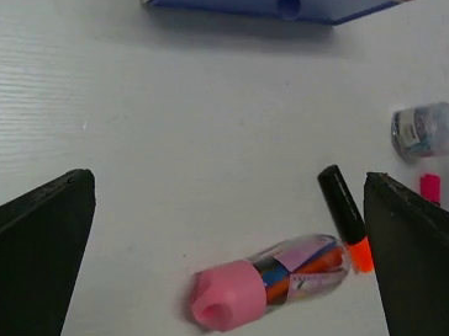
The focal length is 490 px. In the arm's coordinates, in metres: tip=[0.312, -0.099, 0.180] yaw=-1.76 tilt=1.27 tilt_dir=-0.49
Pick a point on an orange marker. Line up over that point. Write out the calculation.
Orange marker: at (349, 224)
Where the gripper would land: (26, 213)
Gap right in the image ≈ 0.284 m
Gap up in the image ≈ 0.007 m, ignoring height (the point only appears below the landing spot because of the viewpoint)
Image right, in the arm's axes = (cos(yaw), sin(yaw)) = (cos(-1.76), sin(-1.76)) = (-0.188, -0.982)
Image up, in the arm's axes = (-sin(yaw), cos(yaw)) = (0.982, -0.188)
Move = gap right × image right + gap up × image up = 0.284 × (-0.188, -0.982) + 0.007 × (0.982, -0.188) = (-0.047, -0.280) m
Target = tip + move = (0.312, -0.099) + (-0.047, -0.280) = (0.265, -0.379) m
Length of the move = √((-0.047)² + (-0.280)²) = 0.284 m
Lined up before the move (within 0.02 m)? 0.284 ≥ 0.02, so no
